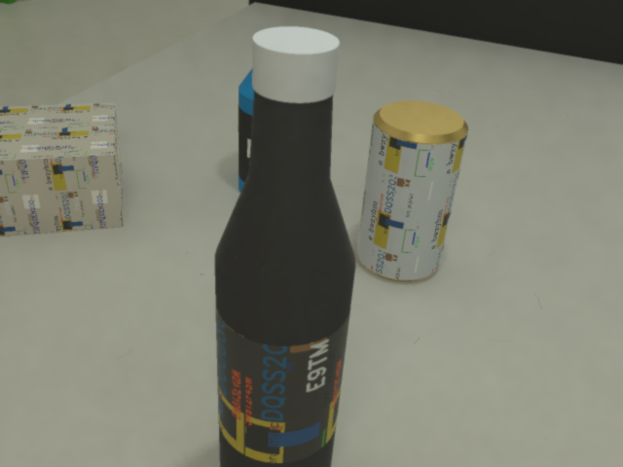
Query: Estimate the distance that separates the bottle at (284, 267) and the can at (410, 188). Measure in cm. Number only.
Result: 21.5
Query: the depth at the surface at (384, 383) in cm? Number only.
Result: 40.7
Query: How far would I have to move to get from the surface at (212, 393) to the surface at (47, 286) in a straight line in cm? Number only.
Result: 15.9
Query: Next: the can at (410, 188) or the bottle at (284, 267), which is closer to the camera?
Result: bottle
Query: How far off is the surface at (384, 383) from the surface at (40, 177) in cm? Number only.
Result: 29.7
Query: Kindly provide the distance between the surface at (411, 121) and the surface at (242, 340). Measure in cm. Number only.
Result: 23.3
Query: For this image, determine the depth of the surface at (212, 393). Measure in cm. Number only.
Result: 39.1
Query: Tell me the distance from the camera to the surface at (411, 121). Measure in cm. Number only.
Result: 44.3
